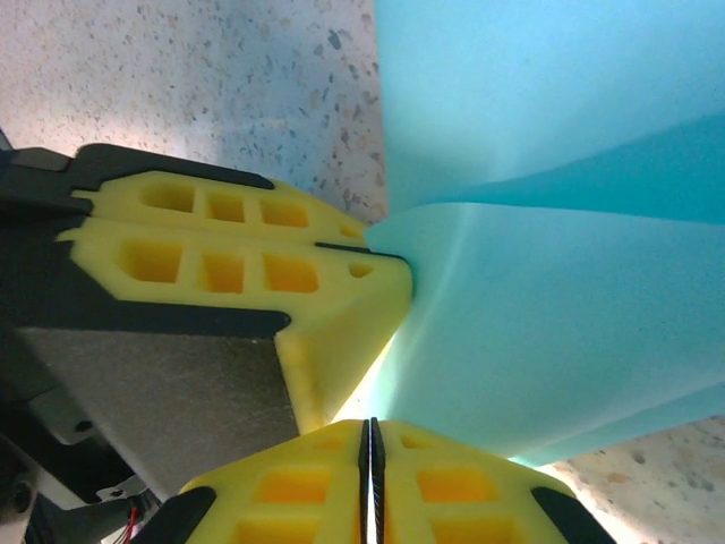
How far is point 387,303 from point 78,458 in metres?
0.07

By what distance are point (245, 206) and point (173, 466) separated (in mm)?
52

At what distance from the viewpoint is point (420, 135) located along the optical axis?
0.303ft

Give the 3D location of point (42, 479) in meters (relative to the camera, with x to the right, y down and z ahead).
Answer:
(-0.062, 0.039, 0.084)

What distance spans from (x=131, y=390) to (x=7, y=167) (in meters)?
0.05

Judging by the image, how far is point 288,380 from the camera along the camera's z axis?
0.07m

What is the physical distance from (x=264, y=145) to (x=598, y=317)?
101 millimetres

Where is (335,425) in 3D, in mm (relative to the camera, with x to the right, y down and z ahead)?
(-5, 28, 84)

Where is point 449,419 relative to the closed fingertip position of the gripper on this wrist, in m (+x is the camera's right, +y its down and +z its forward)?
(0.018, -0.001, 0.009)

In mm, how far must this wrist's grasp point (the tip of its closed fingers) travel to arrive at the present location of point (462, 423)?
22

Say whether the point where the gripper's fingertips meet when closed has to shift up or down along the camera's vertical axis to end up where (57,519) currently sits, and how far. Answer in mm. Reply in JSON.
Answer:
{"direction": "down", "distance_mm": 144}

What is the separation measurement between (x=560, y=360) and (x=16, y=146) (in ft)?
1.58

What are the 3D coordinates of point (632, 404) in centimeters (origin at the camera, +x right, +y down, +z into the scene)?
(4.6, 2.2, 7.6)

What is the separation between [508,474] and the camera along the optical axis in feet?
0.22

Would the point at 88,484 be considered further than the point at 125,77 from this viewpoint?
No

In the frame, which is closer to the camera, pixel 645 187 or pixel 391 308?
pixel 645 187

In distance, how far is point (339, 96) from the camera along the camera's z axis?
106 mm

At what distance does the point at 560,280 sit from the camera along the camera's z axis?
0.255 feet

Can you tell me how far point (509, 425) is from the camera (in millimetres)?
93

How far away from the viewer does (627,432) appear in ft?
0.26

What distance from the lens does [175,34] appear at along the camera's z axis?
0.496ft

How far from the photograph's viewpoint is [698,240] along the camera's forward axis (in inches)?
2.47

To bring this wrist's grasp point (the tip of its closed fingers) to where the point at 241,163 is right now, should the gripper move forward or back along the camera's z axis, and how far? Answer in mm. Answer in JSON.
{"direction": "forward", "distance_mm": 50}

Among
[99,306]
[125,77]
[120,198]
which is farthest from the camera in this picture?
[125,77]

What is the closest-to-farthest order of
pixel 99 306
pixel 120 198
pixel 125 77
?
pixel 99 306 < pixel 120 198 < pixel 125 77

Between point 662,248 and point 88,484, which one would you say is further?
point 88,484

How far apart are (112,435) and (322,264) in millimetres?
46
